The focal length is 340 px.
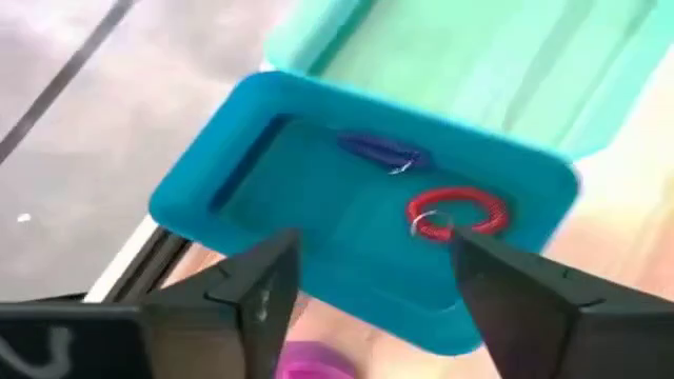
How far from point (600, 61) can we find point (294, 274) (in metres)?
0.292

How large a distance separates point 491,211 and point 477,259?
169 millimetres

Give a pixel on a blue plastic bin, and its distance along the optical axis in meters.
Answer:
(348, 242), 0.249 meters

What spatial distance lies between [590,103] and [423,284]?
0.603ft

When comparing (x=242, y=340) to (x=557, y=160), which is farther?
(x=557, y=160)

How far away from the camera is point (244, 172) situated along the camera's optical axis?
0.268 metres

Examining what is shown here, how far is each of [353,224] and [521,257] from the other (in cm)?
17.9

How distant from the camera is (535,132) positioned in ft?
0.841

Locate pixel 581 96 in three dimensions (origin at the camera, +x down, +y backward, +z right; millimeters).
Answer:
(-73, -255, 183)

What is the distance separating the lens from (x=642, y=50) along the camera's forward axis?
0.252 m

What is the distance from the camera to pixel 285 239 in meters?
0.096

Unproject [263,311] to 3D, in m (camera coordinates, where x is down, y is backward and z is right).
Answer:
(0.026, -0.076, -0.017)

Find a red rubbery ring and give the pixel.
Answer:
(455, 211)

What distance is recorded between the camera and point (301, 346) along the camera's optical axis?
10.12 inches

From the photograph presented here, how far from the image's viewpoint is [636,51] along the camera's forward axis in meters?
0.253

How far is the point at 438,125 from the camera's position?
20.3cm

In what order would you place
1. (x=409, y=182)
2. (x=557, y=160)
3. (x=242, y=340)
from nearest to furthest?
(x=242, y=340), (x=557, y=160), (x=409, y=182)

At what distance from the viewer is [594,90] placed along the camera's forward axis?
0.831 ft
